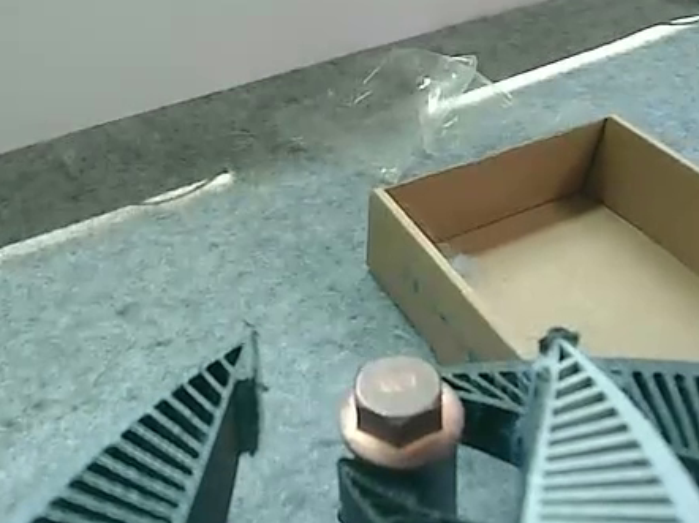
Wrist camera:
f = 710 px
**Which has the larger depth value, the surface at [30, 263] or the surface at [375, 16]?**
The surface at [375, 16]

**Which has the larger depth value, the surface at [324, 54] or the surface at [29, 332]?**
The surface at [324, 54]

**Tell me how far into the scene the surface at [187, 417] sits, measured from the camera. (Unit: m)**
~0.098 meters

